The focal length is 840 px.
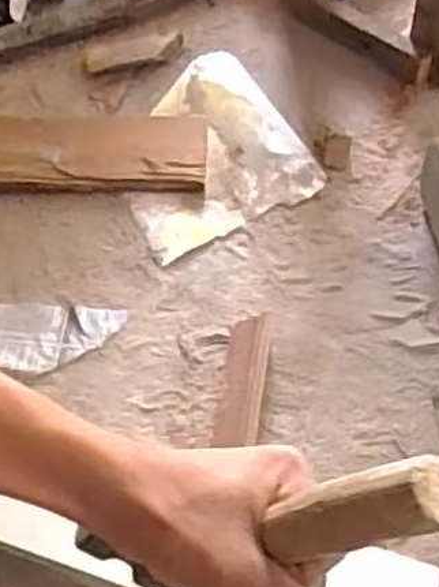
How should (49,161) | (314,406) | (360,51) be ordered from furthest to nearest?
1. (360,51)
2. (49,161)
3. (314,406)

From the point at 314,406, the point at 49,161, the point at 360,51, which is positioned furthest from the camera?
the point at 360,51

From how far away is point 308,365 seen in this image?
2.071 feet

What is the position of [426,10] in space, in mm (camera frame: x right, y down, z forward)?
(196, -269, 776)

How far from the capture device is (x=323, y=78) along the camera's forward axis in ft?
2.70

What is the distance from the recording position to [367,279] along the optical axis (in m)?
0.68

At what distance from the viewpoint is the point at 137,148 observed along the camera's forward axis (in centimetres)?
73.9

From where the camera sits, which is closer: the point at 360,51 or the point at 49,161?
the point at 49,161

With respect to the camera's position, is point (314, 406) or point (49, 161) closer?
point (314, 406)

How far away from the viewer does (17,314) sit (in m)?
0.65

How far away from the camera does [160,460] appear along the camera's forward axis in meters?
0.39

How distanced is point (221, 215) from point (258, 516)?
379 mm

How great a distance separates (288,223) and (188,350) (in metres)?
0.15

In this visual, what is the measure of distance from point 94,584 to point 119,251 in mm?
265

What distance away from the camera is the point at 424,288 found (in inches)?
26.49

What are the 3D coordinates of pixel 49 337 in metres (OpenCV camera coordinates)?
(-0.127, 0.032, 0.640)

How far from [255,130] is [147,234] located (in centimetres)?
15.7

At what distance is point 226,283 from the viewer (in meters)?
0.67

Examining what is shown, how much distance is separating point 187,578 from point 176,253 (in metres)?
0.35

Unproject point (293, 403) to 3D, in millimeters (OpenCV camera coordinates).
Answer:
(54, 79, 613)

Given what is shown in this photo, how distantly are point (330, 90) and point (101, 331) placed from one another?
345 millimetres

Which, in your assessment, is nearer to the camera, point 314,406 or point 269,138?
point 314,406

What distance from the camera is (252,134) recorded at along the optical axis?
30.28 inches
